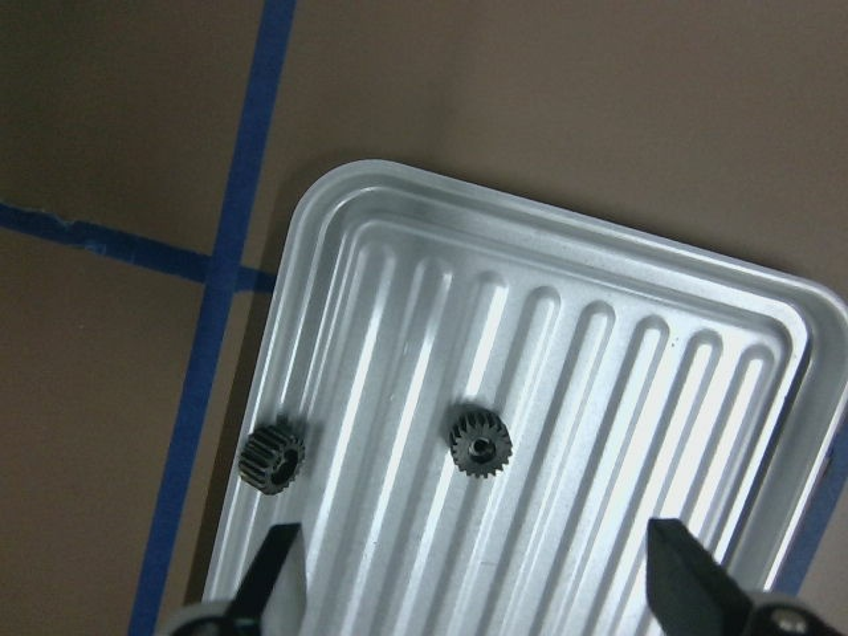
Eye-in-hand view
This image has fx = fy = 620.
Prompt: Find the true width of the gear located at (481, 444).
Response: Maybe 2.0 centimetres.

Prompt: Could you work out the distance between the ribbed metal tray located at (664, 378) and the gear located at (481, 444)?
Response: I'd say 7.0 centimetres.

